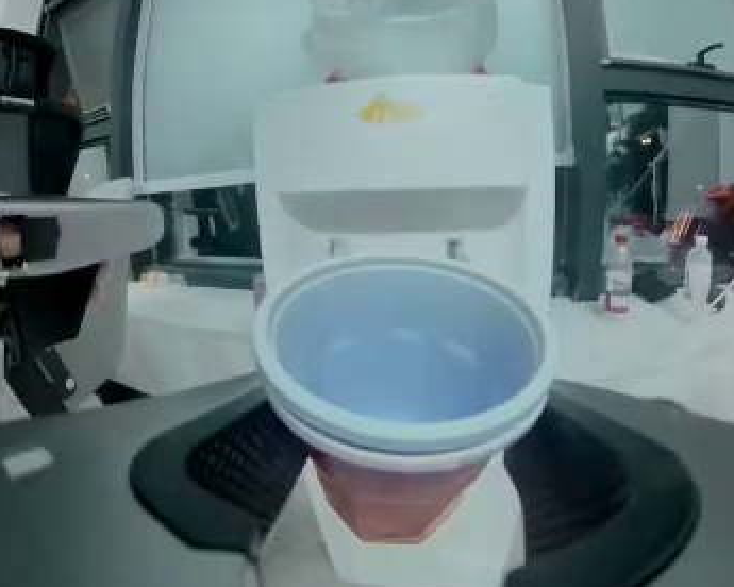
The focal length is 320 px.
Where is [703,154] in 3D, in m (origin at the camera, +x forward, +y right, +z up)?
(0.841, 1.415, 0.504)

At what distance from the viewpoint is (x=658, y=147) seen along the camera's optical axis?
0.858 metres

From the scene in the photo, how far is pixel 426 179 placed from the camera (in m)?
0.273

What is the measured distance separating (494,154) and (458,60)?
16.2 cm

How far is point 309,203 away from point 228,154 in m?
0.955

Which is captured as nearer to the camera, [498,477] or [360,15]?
[360,15]

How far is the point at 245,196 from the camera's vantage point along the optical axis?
3.854 ft

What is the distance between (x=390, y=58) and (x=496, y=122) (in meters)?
0.159

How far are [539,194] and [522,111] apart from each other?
80mm

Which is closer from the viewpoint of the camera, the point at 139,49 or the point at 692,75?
the point at 692,75

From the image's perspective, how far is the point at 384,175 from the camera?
0.917 feet

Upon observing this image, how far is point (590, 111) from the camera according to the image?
670mm

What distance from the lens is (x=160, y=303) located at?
1.006 meters

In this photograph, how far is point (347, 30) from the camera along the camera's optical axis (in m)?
0.289

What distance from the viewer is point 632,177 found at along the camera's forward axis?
877 mm

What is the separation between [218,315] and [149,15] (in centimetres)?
129.9

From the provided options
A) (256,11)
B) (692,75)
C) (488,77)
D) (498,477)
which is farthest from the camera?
(256,11)

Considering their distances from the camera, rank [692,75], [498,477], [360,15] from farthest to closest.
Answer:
[692,75], [498,477], [360,15]

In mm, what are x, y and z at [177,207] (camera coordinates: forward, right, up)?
(1285, -834, 339)

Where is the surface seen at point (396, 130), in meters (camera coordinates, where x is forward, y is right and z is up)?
(0.262, 0.025, 0.145)

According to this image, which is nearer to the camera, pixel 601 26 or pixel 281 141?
pixel 281 141

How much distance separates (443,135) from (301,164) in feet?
0.461

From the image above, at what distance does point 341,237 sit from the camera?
336mm
